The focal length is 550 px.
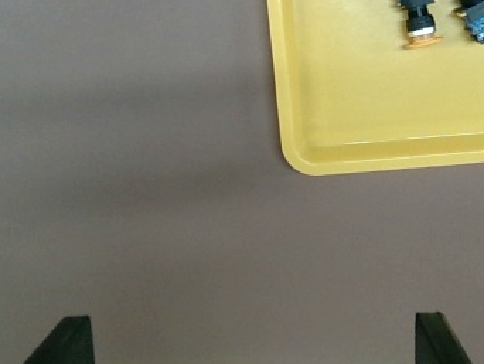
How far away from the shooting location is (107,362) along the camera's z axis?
0.731 m

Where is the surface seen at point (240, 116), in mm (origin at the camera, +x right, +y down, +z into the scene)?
(0, -73, 605)

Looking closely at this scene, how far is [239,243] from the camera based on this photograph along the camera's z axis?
656 millimetres

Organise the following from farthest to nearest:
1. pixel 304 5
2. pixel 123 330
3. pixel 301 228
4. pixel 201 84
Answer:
pixel 123 330 > pixel 301 228 > pixel 201 84 > pixel 304 5

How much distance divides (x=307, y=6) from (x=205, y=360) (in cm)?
44.9

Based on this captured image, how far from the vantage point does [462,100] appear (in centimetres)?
57.2

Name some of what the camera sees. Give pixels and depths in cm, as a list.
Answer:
- yellow tray (329, 67): 57.7 cm

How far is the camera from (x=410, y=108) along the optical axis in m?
0.581

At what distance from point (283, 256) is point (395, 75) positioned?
0.810 ft

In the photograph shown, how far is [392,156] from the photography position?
1.898 ft

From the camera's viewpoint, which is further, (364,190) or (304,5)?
(364,190)

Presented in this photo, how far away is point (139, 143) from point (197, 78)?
101 millimetres

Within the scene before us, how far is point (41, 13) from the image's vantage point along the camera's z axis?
0.591 m

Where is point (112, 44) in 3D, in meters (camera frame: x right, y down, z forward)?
(-0.139, -0.149, 0.594)

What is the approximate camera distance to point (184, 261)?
67.2 cm

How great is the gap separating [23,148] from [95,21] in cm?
17.0

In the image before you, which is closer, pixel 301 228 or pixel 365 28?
pixel 365 28

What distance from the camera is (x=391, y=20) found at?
0.553m
